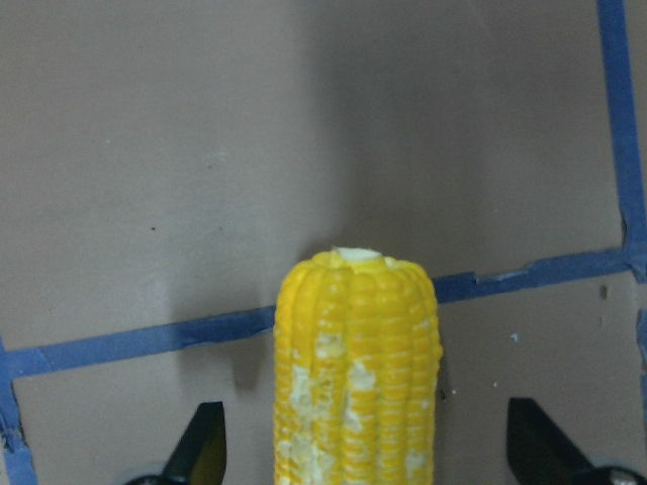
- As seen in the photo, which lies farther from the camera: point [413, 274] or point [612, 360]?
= point [612, 360]
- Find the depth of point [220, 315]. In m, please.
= 0.168
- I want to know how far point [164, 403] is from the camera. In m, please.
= 0.171
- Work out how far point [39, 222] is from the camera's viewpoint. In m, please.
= 0.162
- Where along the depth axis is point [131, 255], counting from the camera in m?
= 0.165
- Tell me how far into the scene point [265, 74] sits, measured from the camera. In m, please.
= 0.161
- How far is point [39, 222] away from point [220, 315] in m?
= 0.070
